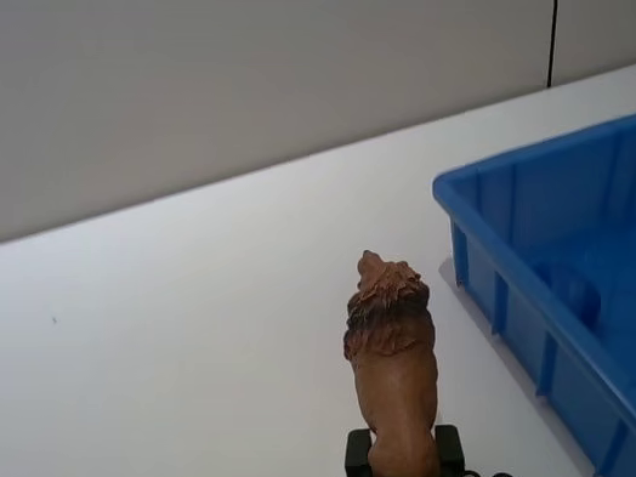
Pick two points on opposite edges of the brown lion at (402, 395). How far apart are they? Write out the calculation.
True size ≈ 2.7 cm
Endpoints: (358, 399), (436, 393)
Size in pixels = √((436 - 358)² + (399 - 393)²) = 78 px
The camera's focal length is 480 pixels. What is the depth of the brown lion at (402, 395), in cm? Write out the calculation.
Depth = focal length × true size / size in pixels = 480 × 2.7 / 78 = 16.6 cm
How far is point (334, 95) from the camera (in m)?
0.454
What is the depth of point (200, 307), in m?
0.317
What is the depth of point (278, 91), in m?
0.434
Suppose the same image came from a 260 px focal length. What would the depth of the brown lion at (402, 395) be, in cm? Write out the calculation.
Depth = focal length × true size / size in pixels = 260 × 2.7 / 78 = 9.0 cm
